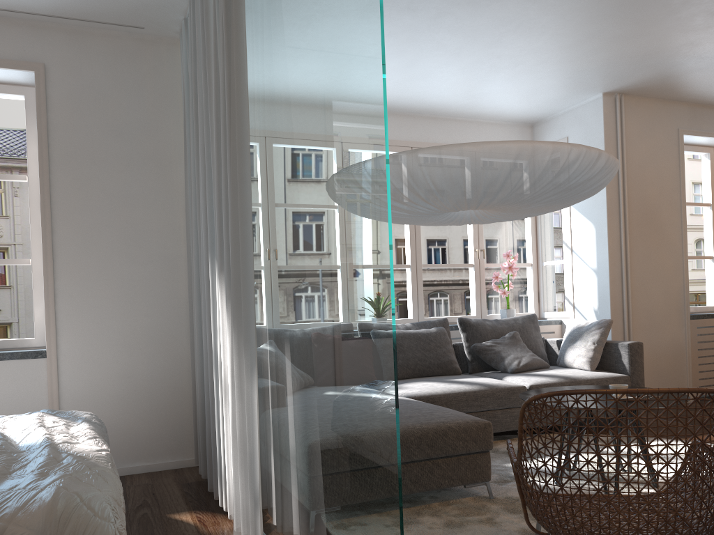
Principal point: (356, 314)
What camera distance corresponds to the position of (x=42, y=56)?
3.72 metres

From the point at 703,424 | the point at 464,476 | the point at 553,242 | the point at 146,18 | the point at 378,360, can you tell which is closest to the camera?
the point at 378,360

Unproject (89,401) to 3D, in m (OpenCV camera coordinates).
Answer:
(-1.65, 0.54, 3.80)

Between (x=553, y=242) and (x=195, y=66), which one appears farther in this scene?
(x=553, y=242)

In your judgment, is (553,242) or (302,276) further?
(553,242)

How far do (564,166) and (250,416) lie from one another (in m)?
1.67

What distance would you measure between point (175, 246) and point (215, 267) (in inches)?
45.2

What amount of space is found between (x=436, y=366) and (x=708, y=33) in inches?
118

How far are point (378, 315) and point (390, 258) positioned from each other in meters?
0.15

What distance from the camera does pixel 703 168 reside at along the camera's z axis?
25.9 m

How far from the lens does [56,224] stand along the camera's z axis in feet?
12.3

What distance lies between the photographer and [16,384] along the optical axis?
365 cm

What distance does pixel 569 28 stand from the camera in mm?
4073

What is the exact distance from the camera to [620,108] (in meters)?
5.45

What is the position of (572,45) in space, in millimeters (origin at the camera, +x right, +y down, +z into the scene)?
(1518, -1895, 4352)

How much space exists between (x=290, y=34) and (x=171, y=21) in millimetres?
2101

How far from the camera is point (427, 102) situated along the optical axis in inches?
214

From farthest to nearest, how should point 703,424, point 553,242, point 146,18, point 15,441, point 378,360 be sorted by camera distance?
point 553,242, point 146,18, point 15,441, point 703,424, point 378,360

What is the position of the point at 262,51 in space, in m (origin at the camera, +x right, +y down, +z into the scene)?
(-0.37, -1.03, 2.42)

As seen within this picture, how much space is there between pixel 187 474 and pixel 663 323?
4.33m

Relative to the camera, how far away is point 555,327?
5.94 metres

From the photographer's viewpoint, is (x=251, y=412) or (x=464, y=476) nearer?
(x=251, y=412)

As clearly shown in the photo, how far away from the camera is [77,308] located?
378cm
